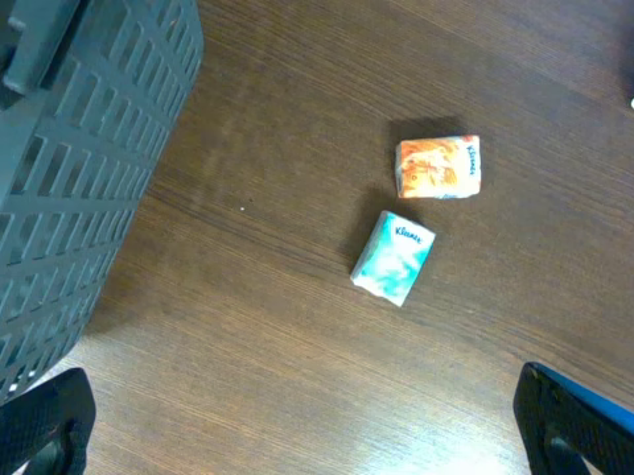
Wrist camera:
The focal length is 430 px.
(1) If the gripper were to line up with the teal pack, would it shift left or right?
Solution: Right.
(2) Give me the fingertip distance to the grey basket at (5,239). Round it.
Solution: 17 cm.
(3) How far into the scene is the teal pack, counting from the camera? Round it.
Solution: 39 cm.
